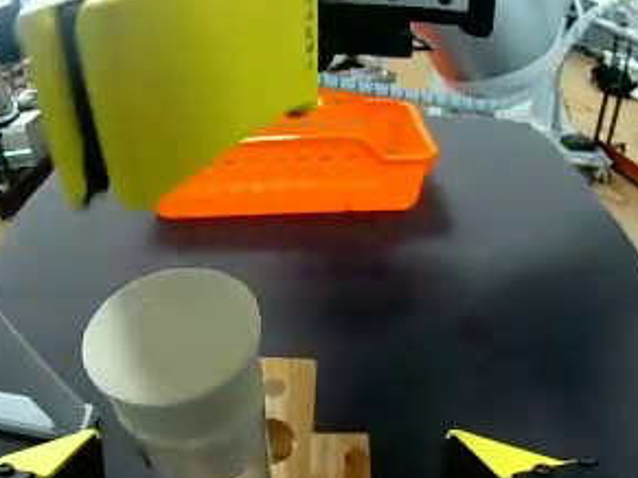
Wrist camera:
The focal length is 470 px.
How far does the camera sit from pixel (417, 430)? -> 26.9 centimetres
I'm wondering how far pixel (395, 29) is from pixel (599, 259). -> 38.0 centimetres
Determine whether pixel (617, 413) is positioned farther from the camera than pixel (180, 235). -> no
